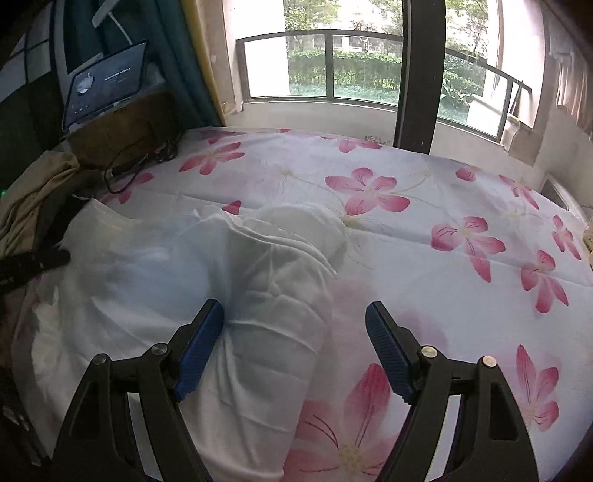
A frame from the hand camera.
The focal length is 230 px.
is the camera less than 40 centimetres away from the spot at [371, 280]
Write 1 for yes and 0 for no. 1
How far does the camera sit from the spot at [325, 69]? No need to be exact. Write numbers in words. one hundred thirty-eight centimetres
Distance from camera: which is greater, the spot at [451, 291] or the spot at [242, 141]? the spot at [242, 141]
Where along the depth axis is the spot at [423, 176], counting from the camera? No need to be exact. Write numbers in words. twenty-eight centimetres
